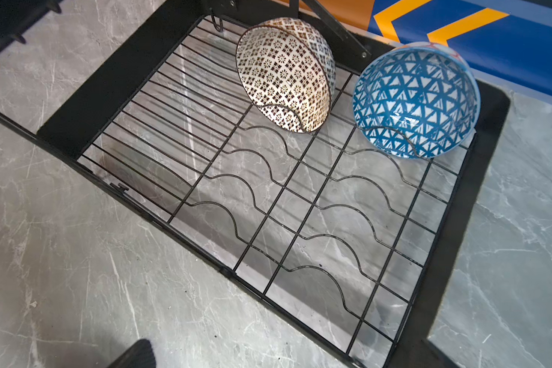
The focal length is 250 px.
- Swinging the camera right or left: which one points it more at the blue bowl at pixel column 416, row 97?
= right
- To set a sponge in the opposite half of the image from the part of the blue bowl at pixel column 416, row 97, should the robot put it in the left or right half?
= left
